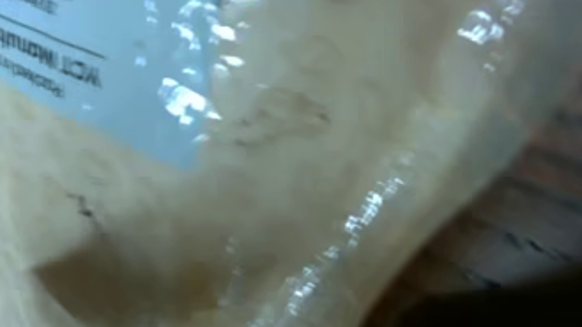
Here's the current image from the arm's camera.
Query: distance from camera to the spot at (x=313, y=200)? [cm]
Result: Approximately 7.1cm
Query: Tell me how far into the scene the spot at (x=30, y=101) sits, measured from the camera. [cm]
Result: Approximately 7.8cm
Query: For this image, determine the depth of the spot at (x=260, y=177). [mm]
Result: Approximately 69mm
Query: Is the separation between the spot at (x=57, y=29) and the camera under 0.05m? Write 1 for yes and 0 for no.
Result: 0
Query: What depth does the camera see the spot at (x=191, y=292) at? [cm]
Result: Approximately 8.4cm
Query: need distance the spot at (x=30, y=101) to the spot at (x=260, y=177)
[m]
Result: Approximately 0.036m
